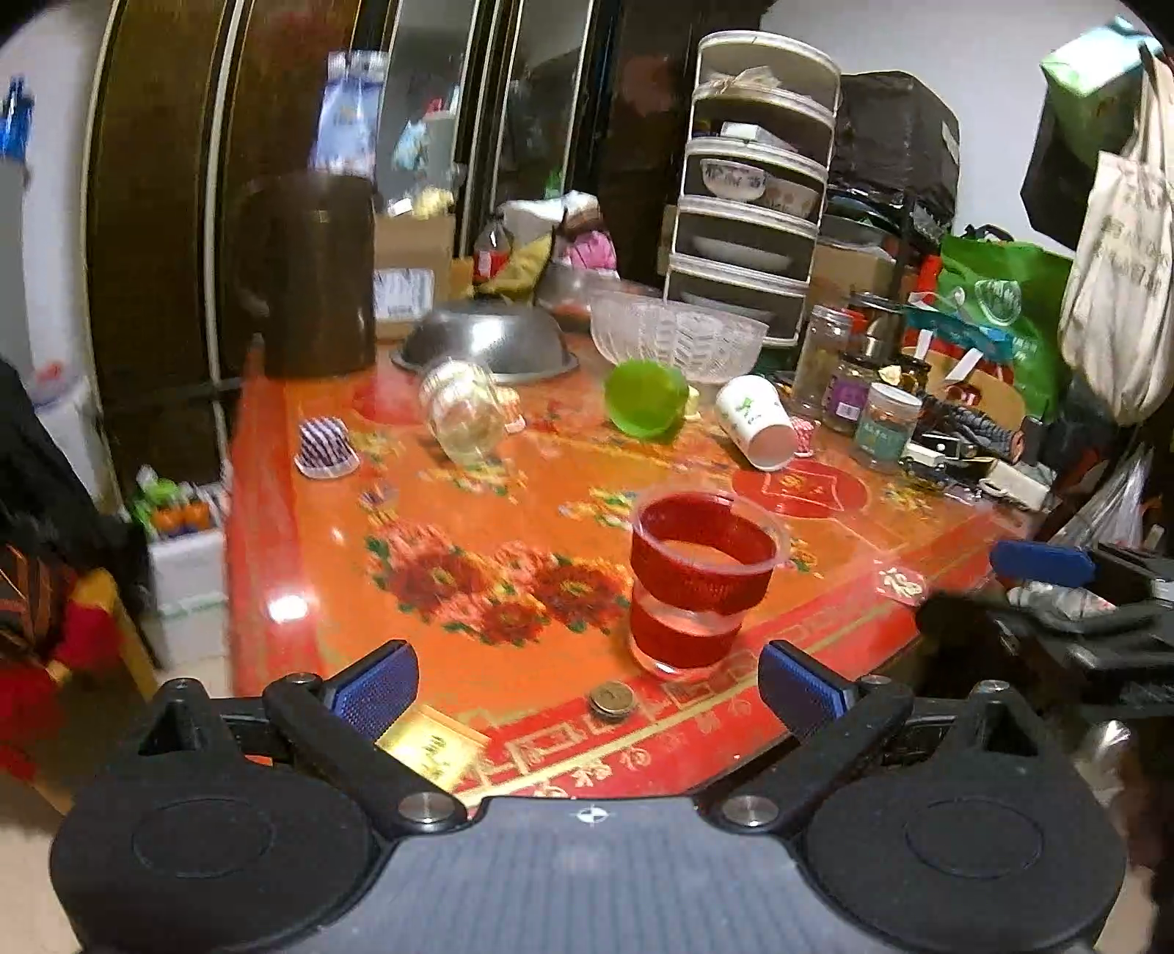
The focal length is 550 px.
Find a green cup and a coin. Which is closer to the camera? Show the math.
Green cup: at (646, 401), depth: about 50.0 cm
Coin: at (611, 698), depth: about 23.8 cm
Comparison: 23.8 < 50.0
Answer: coin
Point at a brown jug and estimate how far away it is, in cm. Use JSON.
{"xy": [309, 272], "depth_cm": 52.2}
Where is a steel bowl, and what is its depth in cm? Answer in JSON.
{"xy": [489, 346], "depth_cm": 62.2}
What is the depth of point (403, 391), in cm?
56.1
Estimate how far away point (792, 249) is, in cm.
72.4
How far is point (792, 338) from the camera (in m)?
0.794
